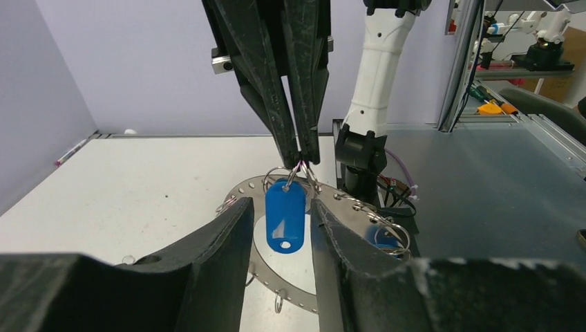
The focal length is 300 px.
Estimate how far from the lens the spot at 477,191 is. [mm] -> 601 millimeters
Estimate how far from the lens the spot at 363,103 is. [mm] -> 497 millimeters
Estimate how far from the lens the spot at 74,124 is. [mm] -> 860 millimeters
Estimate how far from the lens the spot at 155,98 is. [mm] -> 862 millimeters
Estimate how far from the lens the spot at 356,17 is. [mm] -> 694 millimeters
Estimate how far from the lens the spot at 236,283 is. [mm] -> 103 millimeters
